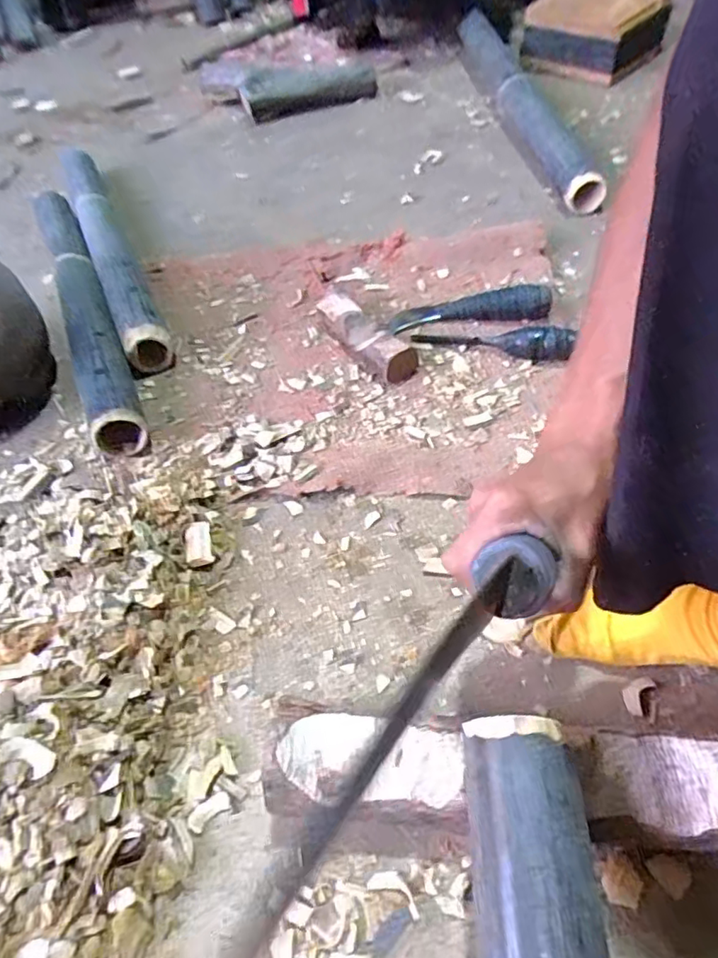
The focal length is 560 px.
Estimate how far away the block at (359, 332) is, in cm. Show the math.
Endpoints: (318, 302), (411, 377)
Physical size ≈ 15.1 cm
Apparent size = √((411 - 318)² + (377 - 302)²) = 119 px
Depth = focal length · physical size / apparent size = 560 · 15.1 / 119 = 71.1 cm
